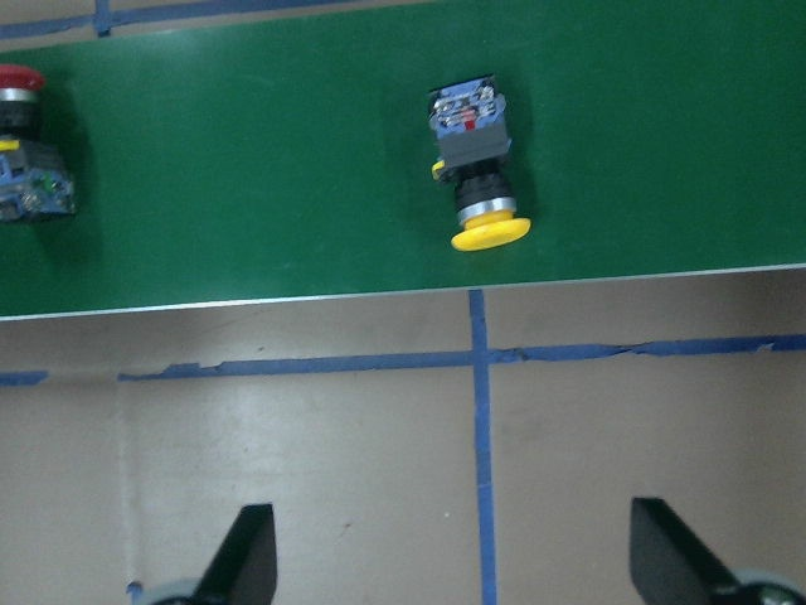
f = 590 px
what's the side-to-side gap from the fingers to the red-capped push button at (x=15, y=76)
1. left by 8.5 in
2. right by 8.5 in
1. left by 8.5 in
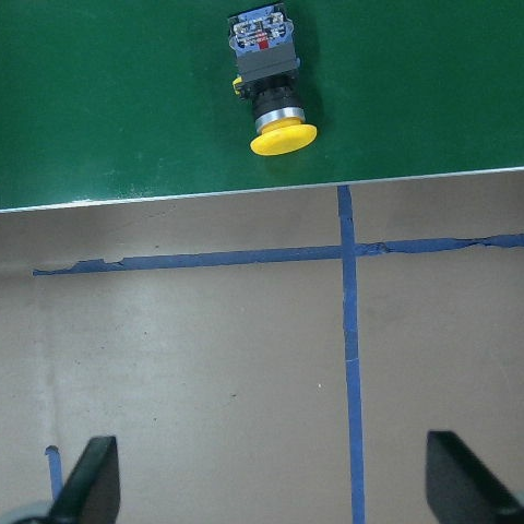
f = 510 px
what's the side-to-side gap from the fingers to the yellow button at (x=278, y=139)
Right by 0.5 in
